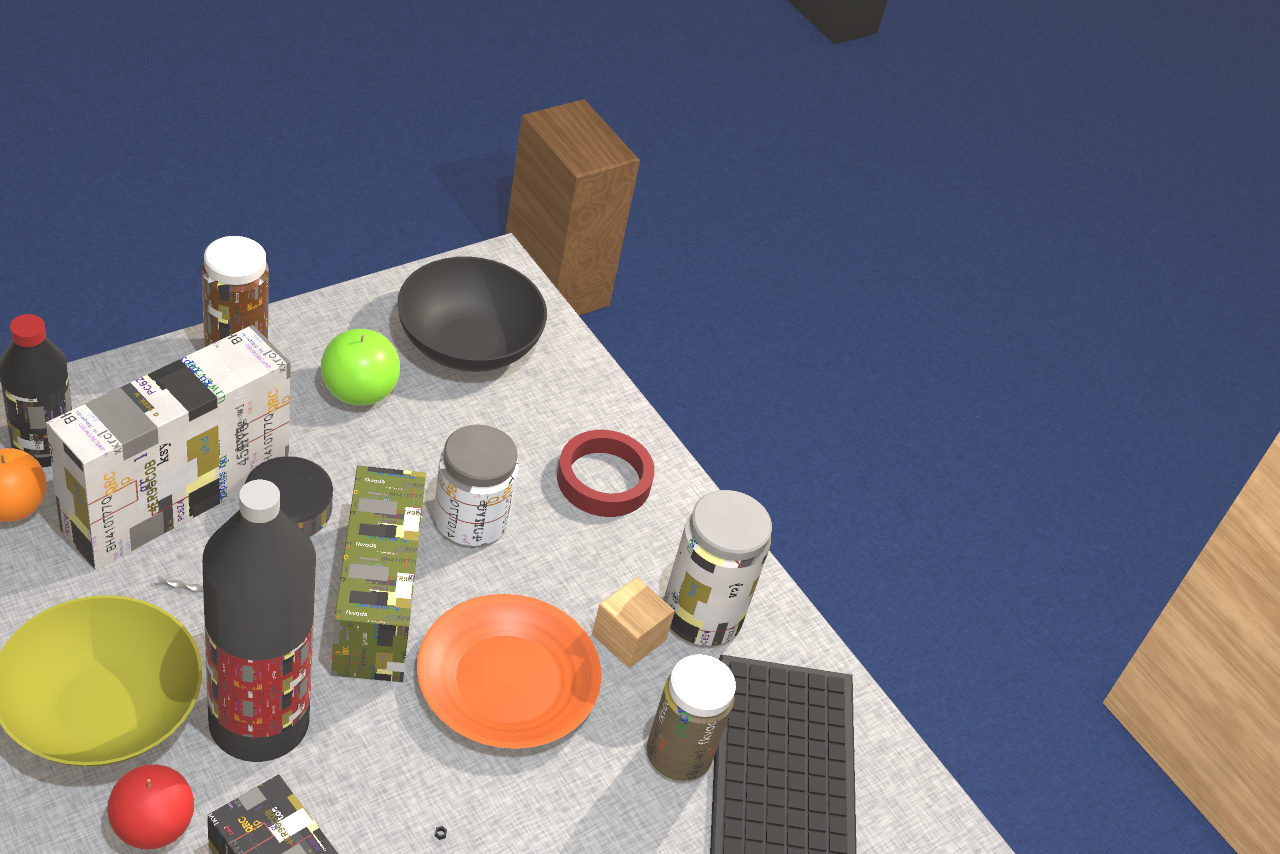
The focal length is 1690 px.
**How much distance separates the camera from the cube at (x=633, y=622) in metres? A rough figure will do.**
1.6

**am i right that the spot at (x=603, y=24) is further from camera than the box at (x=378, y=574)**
Yes

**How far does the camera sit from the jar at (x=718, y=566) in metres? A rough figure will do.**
1.5

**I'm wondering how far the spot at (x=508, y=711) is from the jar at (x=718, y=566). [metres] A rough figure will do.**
0.2

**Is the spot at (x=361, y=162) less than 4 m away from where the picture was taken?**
Yes

